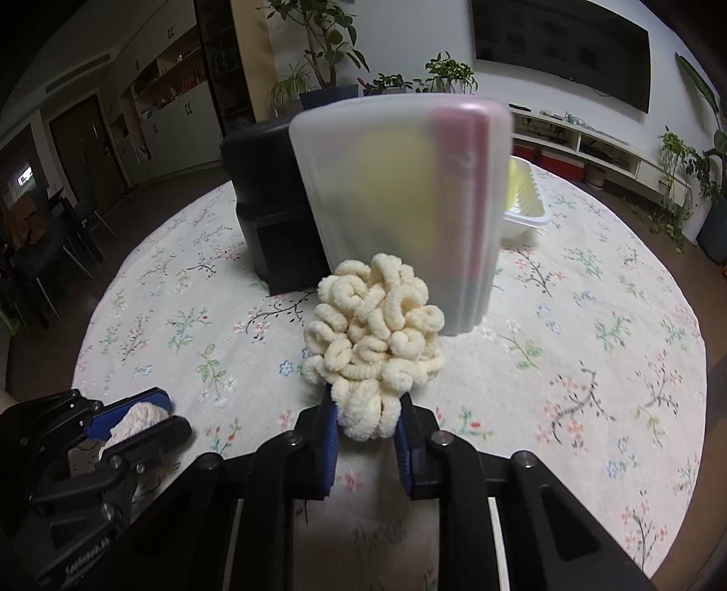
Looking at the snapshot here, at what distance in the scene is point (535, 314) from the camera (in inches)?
6.33

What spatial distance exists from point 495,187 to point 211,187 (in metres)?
2.368

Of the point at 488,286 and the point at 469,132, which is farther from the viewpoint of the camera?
the point at 488,286

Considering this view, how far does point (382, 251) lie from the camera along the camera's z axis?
133 millimetres

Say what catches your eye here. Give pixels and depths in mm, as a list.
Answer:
- frosted translucent container (405, 200): 110 mm
- pale tray (527, 200): 234 mm
- black container (267, 205): 159 mm

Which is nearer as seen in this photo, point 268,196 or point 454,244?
point 454,244

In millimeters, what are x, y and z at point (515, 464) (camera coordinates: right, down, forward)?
(44, 43, 64)

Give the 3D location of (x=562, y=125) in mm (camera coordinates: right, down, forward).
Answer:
(1217, -1171, 1076)

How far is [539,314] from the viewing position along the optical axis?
16.0cm

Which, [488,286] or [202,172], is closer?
[488,286]

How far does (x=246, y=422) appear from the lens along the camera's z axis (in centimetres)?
13.6

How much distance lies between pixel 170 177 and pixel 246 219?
3.803 metres

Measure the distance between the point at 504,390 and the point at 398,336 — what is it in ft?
0.260

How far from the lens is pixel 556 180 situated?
30.7 cm

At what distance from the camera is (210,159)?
2.272m

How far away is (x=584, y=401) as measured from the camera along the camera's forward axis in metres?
0.117

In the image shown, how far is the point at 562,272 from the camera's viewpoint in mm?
183

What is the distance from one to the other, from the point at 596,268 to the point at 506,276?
0.335 ft
